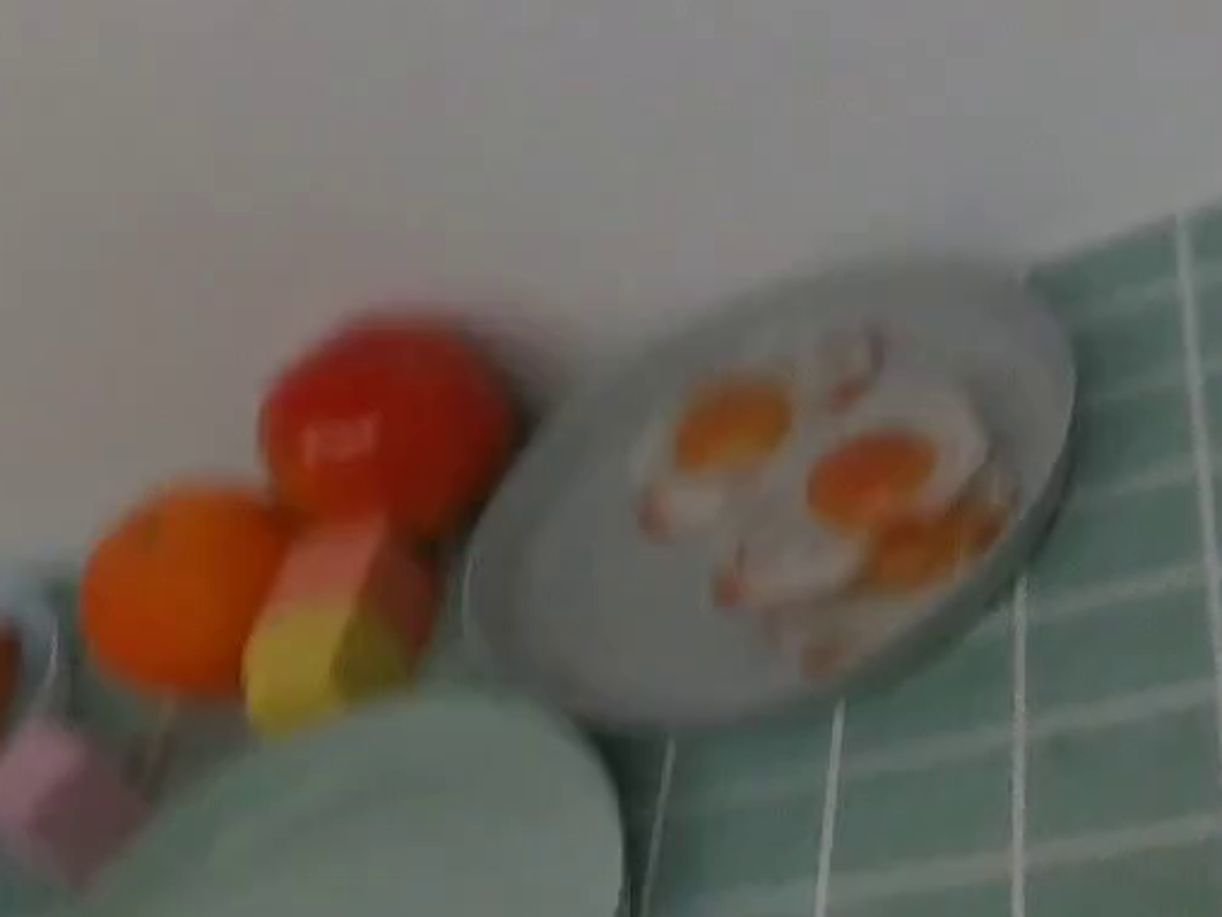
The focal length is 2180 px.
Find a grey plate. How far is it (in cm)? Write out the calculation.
Pixel: (597, 626)
Edge pixels: (479, 657), (1073, 360)
Apparent size = sqrt((1073 - 479)^2 + (657 - 360)^2) = 664 px
Physical size ≈ 18.4 cm
Distance from the camera = focal length * physical size / apparent size = 2180 * 18.4 / 664 = 60.4 cm
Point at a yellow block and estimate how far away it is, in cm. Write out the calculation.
Pixel: (321, 658)
Edge pixels: (243, 685), (396, 634)
Apparent size = sqrt((396 - 243)^2 + (685 - 634)^2) = 161 px
Physical size ≈ 4.6 cm
Distance from the camera = focal length * physical size / apparent size = 2180 * 4.6 / 161 = 62.3 cm
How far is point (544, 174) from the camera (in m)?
0.650
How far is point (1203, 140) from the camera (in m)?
0.616
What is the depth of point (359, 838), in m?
0.603
